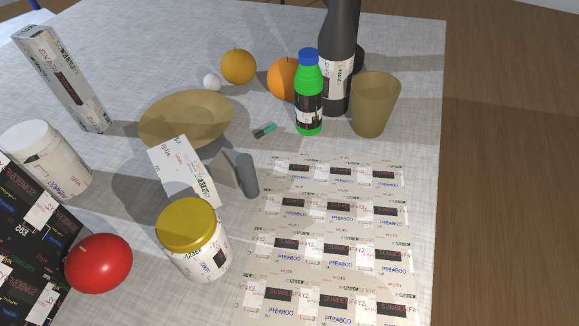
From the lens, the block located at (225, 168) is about 17.9 inches away.
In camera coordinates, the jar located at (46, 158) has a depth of 16.6 inches.
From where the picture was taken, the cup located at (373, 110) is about 18.7 inches away.
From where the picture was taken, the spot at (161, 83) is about 26.4 inches away.
